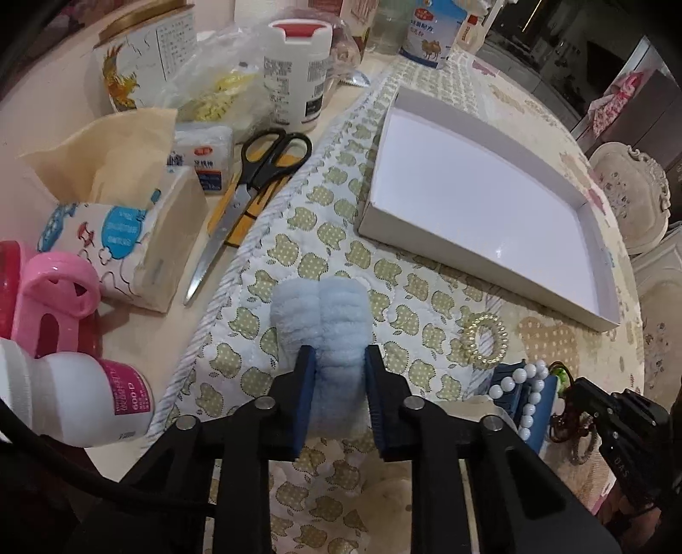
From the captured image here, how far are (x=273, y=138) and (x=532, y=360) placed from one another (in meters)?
0.294

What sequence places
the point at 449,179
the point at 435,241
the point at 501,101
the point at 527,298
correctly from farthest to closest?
1. the point at 501,101
2. the point at 449,179
3. the point at 527,298
4. the point at 435,241

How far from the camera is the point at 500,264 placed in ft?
0.507

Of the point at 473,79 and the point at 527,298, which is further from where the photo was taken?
the point at 473,79

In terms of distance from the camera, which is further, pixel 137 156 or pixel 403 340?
pixel 403 340

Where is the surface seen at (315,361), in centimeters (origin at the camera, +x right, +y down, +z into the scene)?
(-1.2, 3.4, 11.4)

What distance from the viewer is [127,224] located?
4.18 inches

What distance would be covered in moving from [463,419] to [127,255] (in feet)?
0.559

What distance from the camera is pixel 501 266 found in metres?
0.156

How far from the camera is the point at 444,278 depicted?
0.593ft

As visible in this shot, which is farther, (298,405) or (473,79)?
(473,79)

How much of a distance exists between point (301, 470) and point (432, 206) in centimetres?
21.2

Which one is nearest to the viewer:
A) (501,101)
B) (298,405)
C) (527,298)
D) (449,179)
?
(298,405)

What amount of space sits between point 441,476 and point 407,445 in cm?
1.8

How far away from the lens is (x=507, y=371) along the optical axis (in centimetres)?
14.9

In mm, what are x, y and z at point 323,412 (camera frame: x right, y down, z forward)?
(-8, 58, 110)

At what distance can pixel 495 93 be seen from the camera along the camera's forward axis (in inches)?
15.59

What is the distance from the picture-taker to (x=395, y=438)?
6.7cm

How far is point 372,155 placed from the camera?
21.2 cm

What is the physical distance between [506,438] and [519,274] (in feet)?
0.450

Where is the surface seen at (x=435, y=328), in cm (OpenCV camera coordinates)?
(6.3, 2.8, 16.6)

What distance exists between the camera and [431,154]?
9.06 inches
